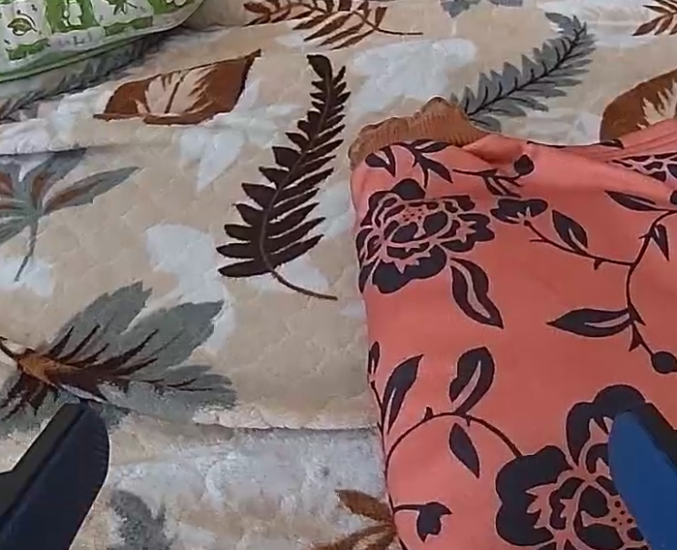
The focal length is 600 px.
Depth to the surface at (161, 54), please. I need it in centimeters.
51.6 centimeters
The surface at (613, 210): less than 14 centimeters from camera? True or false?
false
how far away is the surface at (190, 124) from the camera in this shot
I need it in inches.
16.6 inches
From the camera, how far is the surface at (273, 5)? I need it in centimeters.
54.7 centimeters
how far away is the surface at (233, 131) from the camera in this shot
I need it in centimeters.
41.4 centimeters
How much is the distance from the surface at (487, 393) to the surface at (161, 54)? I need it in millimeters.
459 millimeters
